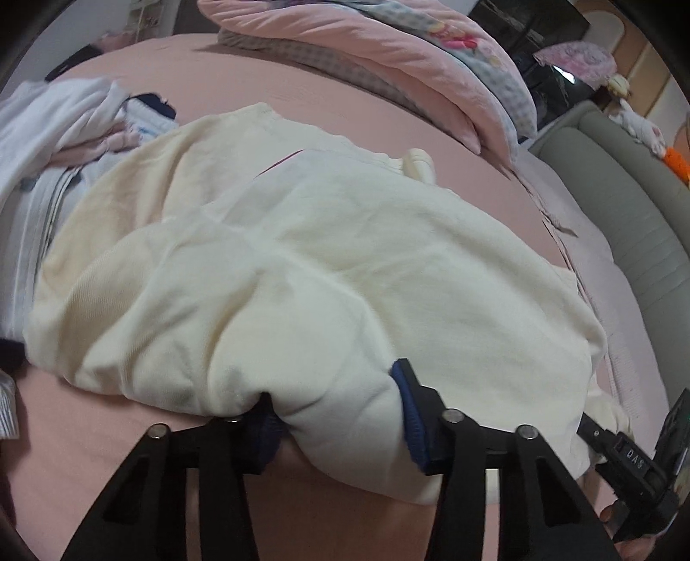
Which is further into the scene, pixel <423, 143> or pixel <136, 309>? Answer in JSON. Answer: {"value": "pixel <423, 143>"}
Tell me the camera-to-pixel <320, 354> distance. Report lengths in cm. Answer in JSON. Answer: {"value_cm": 9.9}
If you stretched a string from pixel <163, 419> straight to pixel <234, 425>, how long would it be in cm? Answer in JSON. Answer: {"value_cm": 6.2}
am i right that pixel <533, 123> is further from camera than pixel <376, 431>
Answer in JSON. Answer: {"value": true}
